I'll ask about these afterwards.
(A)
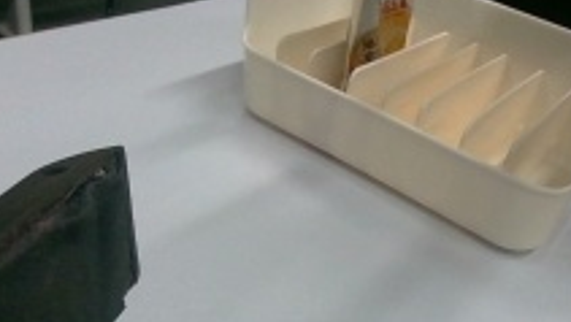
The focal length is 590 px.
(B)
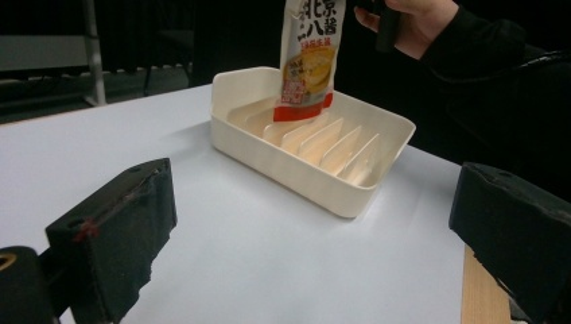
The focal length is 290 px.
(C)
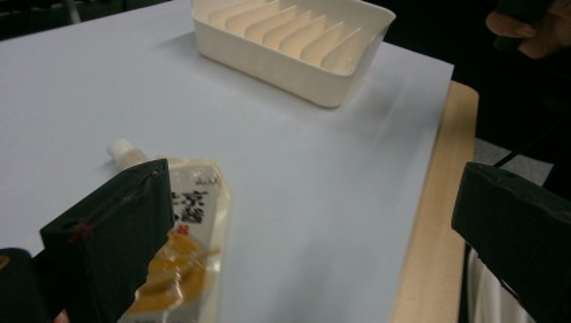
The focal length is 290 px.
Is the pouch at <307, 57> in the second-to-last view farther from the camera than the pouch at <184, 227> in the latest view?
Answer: yes
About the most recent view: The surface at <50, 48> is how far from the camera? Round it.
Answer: ~36cm
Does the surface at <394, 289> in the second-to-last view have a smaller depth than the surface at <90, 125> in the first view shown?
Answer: yes
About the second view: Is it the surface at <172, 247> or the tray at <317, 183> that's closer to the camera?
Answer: the surface at <172, 247>
